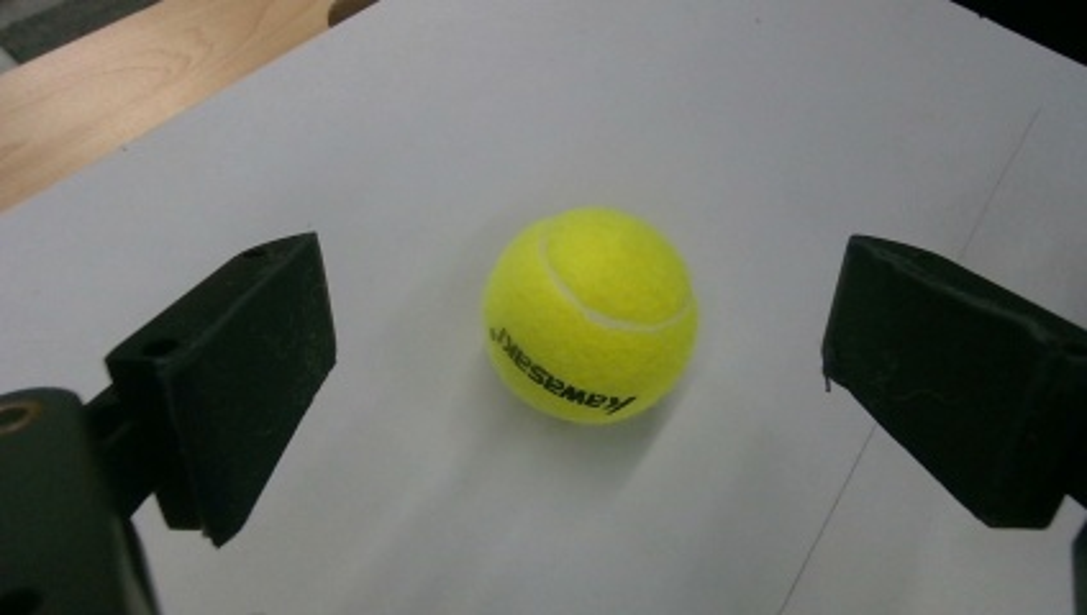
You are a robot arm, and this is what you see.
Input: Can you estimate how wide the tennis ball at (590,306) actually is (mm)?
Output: 61 mm
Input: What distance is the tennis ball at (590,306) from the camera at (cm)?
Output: 14.6 cm
